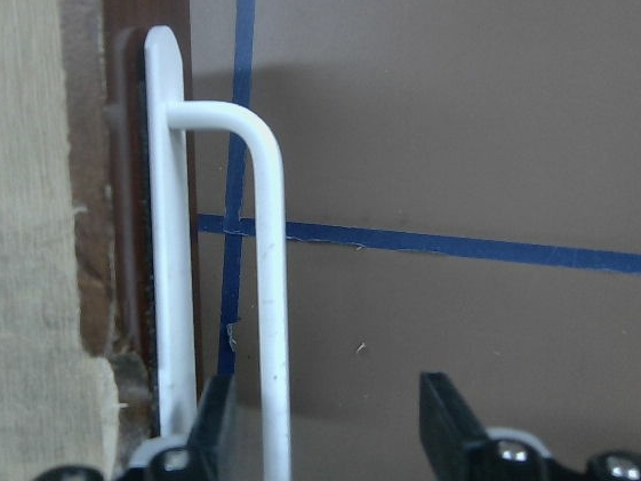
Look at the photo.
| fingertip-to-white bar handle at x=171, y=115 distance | 9.5 cm |
